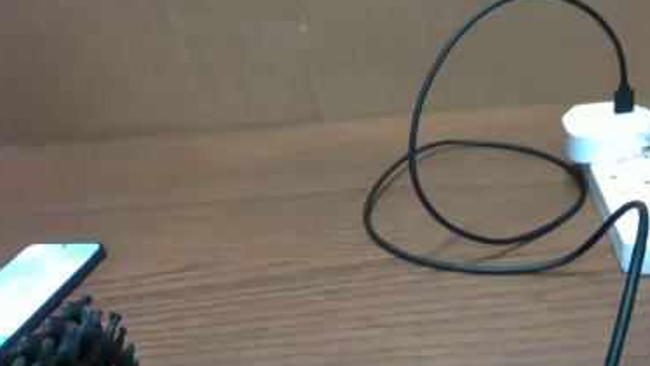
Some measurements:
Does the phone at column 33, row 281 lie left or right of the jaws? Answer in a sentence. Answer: With respect to the fingers, the phone is located on the left.
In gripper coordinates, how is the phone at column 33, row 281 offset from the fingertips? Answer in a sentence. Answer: The fingertips will meet the phone at column 33, row 281 after a gripper-frame move of 28.3 cm to the left, 20.7 cm down and 27.0 cm forward.
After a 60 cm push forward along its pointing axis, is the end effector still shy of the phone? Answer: No
